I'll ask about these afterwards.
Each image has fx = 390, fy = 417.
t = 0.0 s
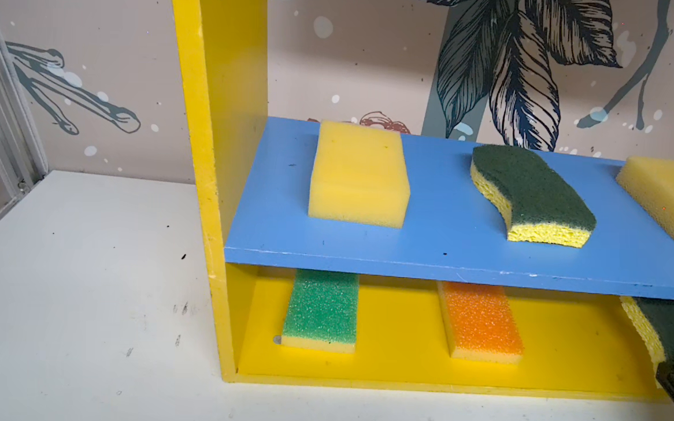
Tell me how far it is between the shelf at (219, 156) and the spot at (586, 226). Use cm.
26.0
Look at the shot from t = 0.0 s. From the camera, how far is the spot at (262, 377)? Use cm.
32.8
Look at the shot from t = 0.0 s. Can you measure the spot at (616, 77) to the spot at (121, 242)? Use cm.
66.6
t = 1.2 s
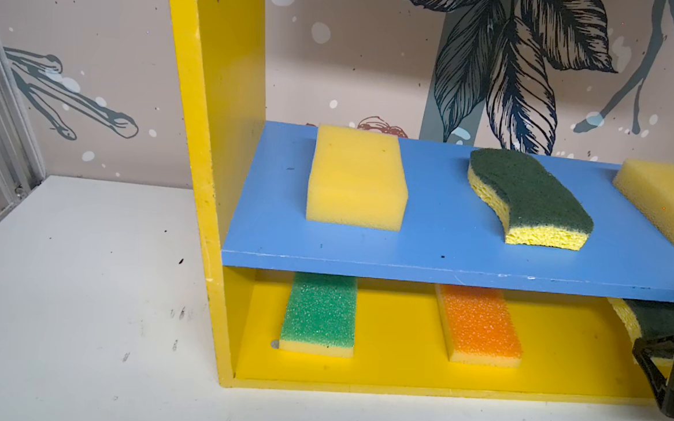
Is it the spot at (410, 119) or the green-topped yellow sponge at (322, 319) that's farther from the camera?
spot at (410, 119)
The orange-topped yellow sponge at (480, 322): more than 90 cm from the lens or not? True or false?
False
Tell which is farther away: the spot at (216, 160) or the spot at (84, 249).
spot at (84, 249)
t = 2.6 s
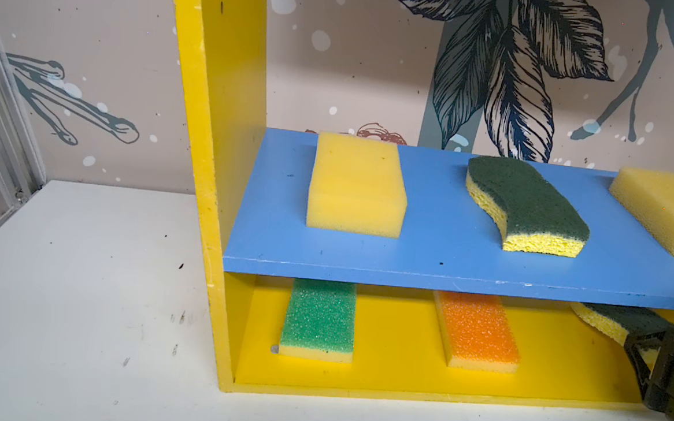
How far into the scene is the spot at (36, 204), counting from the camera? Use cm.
51.4
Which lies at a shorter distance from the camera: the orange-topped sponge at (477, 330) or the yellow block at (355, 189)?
yellow block
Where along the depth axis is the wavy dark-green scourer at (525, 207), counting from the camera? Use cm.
30.0
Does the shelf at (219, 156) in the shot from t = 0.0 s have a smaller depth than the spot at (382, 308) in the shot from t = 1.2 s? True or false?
True
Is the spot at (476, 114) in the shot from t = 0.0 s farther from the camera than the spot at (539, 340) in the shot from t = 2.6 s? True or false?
True
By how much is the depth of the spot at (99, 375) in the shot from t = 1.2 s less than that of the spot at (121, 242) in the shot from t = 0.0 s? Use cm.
13.1
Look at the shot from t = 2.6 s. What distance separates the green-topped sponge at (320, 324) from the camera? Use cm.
36.2
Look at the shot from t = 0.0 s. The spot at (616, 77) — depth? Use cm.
53.6
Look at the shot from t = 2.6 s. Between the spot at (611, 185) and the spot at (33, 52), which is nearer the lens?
spot at (611, 185)
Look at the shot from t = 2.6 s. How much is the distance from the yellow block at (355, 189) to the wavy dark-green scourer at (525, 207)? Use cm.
13.6
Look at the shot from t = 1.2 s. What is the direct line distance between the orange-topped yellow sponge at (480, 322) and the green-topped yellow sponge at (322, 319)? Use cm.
15.8
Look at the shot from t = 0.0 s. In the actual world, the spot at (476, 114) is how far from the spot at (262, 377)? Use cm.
43.9
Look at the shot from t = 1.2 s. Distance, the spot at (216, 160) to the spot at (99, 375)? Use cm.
23.0
